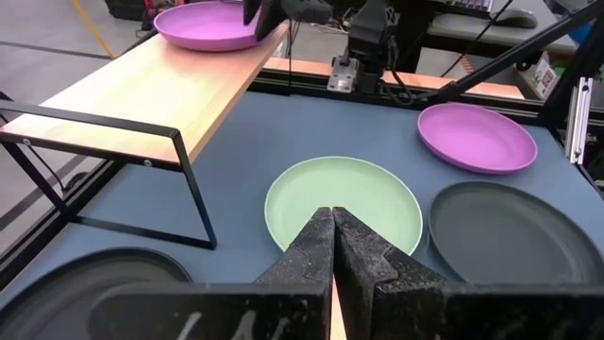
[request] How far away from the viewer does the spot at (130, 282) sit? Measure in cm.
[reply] 32.8 centimeters.
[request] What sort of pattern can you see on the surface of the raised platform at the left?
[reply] Light wood grain
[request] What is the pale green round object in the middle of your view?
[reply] A plate
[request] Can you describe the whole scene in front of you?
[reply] Several round plates in green, purple and dark grey or black sit on a blue-grey tabletop. On the left, a wooden shelf on a black metal frame holds another purple plate, with part of a dark robotic device near it. My dark gripper fingers are at the bottom, and a desk area with a computer mouse is in the background.
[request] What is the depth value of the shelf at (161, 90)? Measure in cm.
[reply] 35.8 centimeters.
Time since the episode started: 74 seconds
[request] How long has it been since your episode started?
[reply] It has been 74 seconds since the episode started.
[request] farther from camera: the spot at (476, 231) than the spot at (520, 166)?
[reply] Nope.
